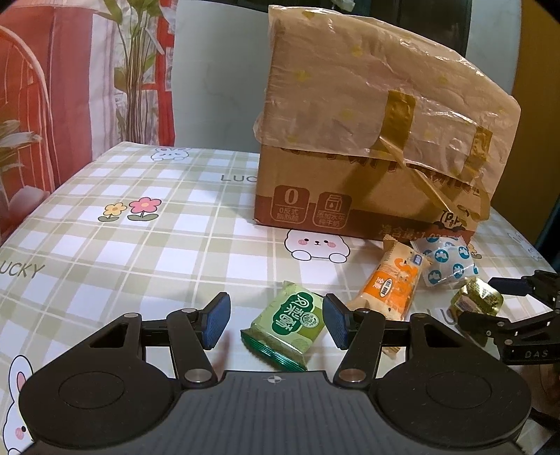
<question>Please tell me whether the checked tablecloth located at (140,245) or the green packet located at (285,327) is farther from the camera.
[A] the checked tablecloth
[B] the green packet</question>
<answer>A</answer>
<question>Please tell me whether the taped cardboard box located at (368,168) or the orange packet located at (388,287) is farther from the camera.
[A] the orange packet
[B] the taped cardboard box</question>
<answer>B</answer>
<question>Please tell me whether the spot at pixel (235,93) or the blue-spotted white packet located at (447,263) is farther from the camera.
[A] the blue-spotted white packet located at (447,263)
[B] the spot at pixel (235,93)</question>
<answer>B</answer>
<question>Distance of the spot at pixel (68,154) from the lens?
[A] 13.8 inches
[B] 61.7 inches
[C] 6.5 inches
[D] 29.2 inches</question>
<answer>A</answer>
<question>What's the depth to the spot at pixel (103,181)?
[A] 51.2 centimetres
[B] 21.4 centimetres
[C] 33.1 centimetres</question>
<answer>C</answer>
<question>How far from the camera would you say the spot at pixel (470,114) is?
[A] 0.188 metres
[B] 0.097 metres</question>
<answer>A</answer>
